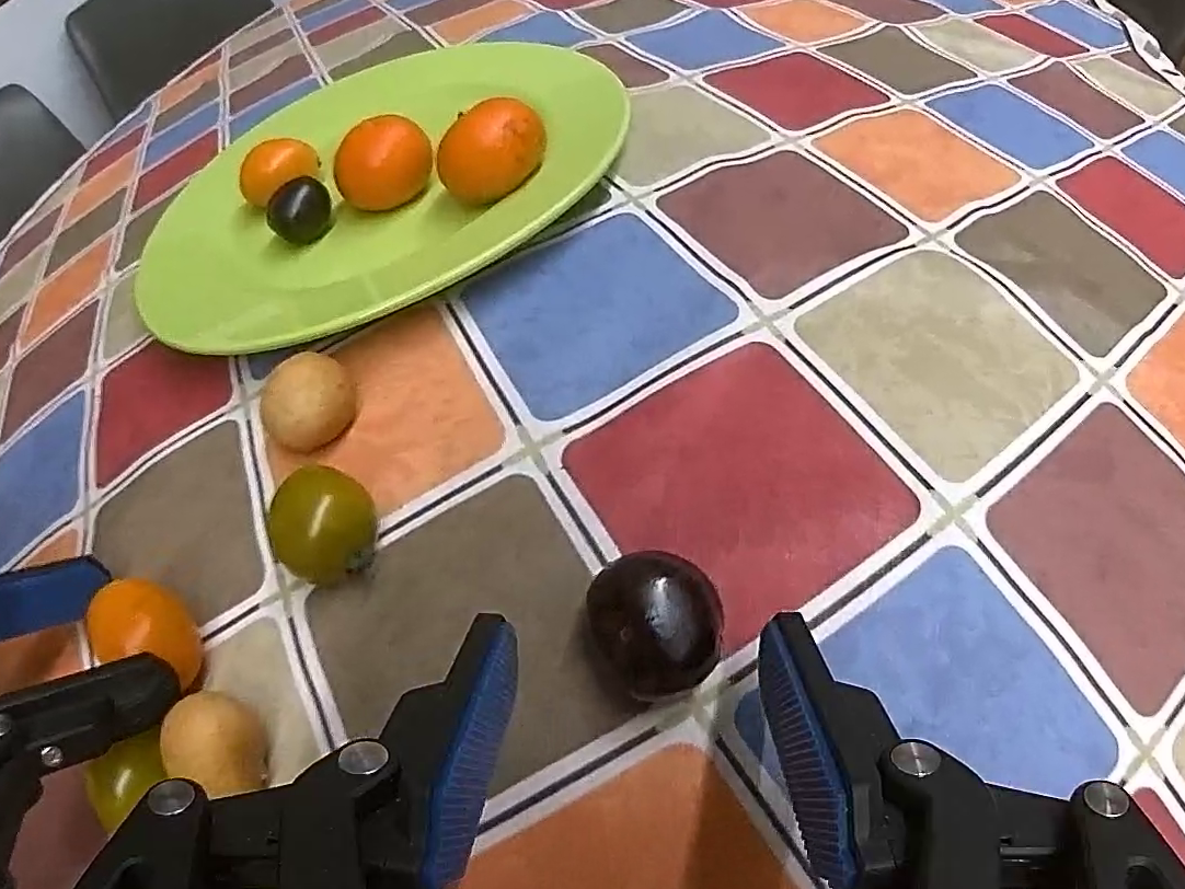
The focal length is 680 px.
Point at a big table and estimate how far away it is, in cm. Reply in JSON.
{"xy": [1012, 373], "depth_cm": 17.0}
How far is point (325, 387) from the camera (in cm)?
16.7
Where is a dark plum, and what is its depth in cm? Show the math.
Pixel: (656, 625)
Edges: (637, 552), (673, 696)
Size in the image = √((673 - 637)² + (696 - 552)²) = 148 px
Physical size ≈ 2.8 cm
Distance = focal length × physical size / size in the image = 680 × 2.8 / 148 = 12.9 cm
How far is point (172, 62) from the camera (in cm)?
76.4
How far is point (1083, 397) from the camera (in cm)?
16.4
